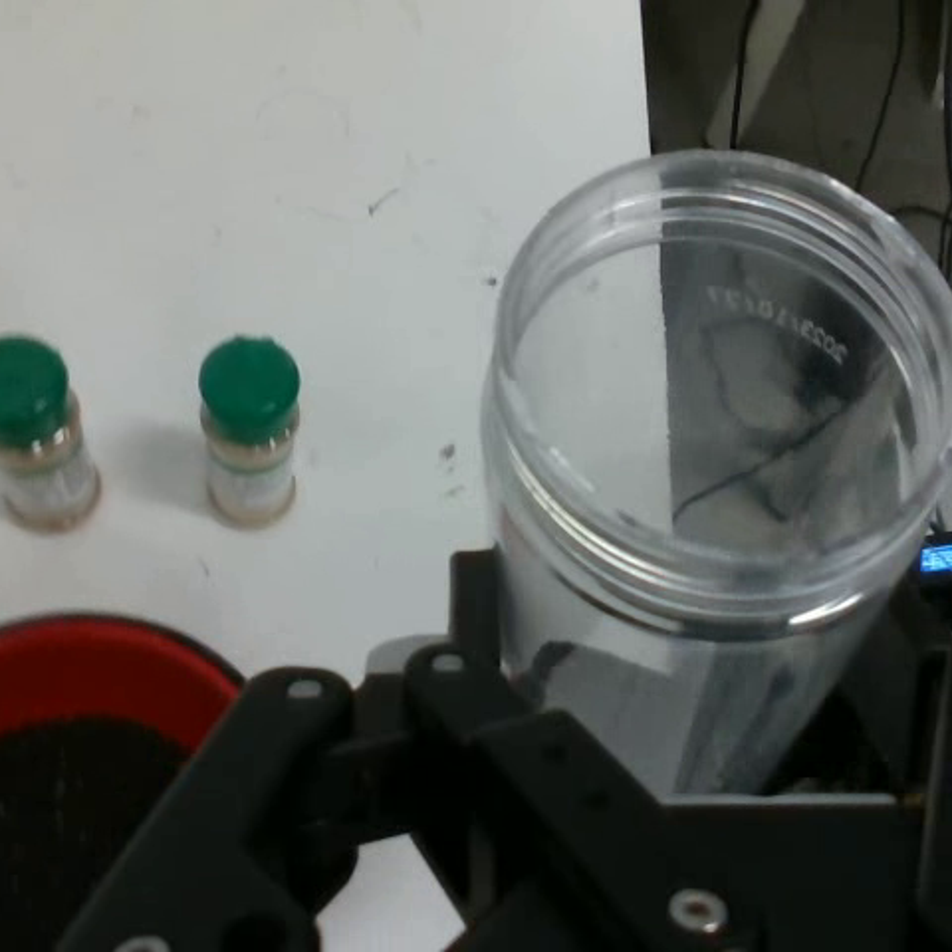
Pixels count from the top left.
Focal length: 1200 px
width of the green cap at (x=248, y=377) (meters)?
Close to 0.034 m.

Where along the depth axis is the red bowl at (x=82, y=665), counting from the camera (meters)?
It's about 0.438 m away.

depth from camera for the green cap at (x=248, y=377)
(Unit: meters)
Maybe 0.434 m.

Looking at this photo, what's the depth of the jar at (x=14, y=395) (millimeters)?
About 417 mm.

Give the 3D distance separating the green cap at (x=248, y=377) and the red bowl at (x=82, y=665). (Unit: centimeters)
It's about 12.1 cm.

